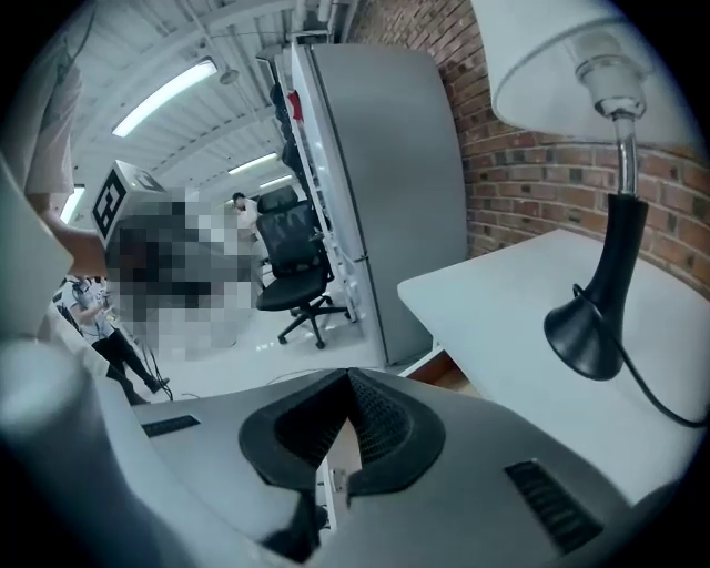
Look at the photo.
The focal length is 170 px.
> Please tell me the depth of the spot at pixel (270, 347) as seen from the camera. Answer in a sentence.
The depth is 1.22 meters.
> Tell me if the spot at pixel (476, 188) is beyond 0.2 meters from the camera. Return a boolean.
true
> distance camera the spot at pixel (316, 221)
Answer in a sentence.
I'd say 1.06 meters.
